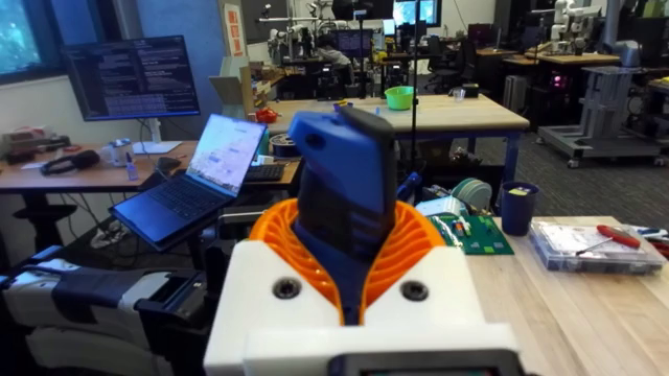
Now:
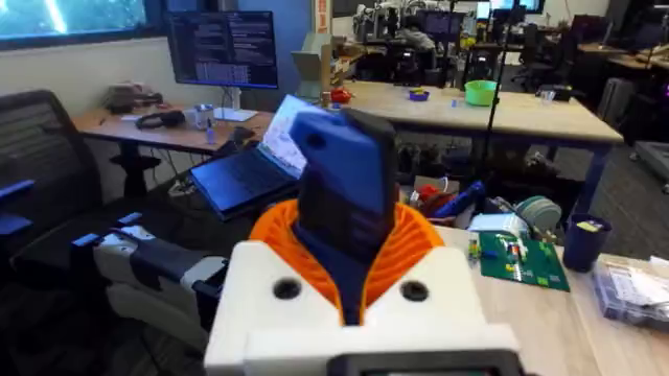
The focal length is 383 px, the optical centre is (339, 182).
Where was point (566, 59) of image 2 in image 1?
[468, 62]
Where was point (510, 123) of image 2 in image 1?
[432, 121]
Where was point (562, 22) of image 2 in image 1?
[459, 32]
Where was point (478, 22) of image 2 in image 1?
[386, 37]
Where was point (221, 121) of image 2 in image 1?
[141, 156]
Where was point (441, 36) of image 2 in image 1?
[355, 52]
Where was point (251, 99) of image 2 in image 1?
[172, 130]
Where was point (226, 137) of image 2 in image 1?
[149, 170]
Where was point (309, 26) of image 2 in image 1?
[224, 52]
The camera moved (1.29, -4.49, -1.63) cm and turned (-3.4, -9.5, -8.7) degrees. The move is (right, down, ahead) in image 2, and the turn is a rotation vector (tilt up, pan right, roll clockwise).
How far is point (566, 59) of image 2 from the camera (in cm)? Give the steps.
In image 1: (468, 62)
Lens distortion: small
Corrected for the turn = (468, 62) rotated by (3.4, 9.5, 8.7) degrees = (568, 54)
Disparity in y = 54 - 59 = -5 px, too small to triangulate
Depth by eye: about 525.1 cm
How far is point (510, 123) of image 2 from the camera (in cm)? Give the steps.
In image 1: (432, 121)
Lens distortion: small
Corrected for the turn = (432, 121) rotated by (3.4, 9.5, 8.7) degrees = (515, 114)
Disparity in y = 114 - 123 = -9 px, too small to triangulate
Depth by eye: about 218.7 cm
